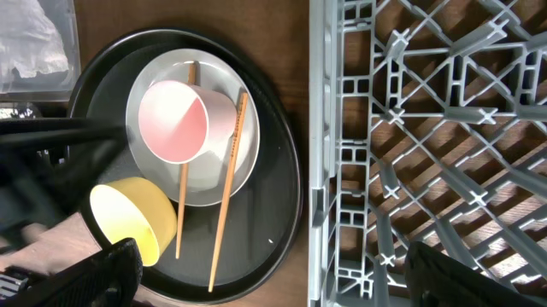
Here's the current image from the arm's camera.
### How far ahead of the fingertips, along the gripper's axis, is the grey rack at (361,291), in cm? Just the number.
13.9

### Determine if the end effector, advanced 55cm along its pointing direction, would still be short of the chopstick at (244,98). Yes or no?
No

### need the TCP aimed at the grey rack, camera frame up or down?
down

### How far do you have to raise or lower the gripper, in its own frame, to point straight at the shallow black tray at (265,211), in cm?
down by 13.5

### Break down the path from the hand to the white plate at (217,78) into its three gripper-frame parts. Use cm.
left by 6.5, up by 1.6, forward by 26.0

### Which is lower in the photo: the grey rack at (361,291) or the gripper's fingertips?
The grey rack at (361,291)

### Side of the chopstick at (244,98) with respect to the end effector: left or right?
left

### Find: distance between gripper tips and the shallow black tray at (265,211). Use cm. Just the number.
24.6

